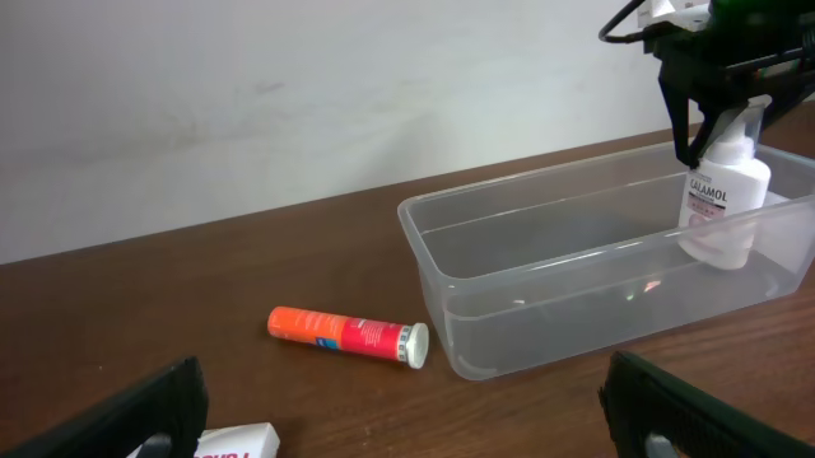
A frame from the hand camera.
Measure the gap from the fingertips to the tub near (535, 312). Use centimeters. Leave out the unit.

21.2

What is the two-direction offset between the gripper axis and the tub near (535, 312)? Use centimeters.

8.8 to the right and 10.5 down

